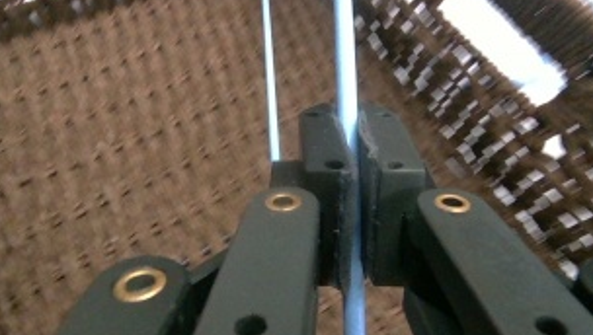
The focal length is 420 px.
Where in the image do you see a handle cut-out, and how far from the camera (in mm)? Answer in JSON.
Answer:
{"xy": [488, 22], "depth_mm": 219}

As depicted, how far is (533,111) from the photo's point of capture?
0.671 ft

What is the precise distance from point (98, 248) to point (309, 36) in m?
0.18

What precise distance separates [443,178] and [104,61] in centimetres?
20.9

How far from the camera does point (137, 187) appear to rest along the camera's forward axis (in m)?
0.22

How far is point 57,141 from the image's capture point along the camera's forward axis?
22.4 centimetres

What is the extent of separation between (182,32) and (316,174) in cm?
21.6

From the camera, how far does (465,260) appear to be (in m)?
0.06

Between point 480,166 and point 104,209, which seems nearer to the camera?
point 104,209

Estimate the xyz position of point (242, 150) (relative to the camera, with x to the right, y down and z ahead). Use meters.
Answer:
(-0.029, -0.009, 0.237)

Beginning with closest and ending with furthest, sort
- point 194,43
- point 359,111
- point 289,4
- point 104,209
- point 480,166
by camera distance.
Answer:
point 359,111
point 104,209
point 480,166
point 194,43
point 289,4

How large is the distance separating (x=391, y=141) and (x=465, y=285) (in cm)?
4.5

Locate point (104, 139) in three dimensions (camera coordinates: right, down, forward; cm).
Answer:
(-10.1, -1.5, 22.8)

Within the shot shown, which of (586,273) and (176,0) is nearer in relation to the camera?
(586,273)

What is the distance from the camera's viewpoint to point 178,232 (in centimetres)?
21.0

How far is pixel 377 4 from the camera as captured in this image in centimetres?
26.3

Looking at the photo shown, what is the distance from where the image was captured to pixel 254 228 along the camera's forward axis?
7.2 centimetres

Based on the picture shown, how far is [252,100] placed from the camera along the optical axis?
0.835ft
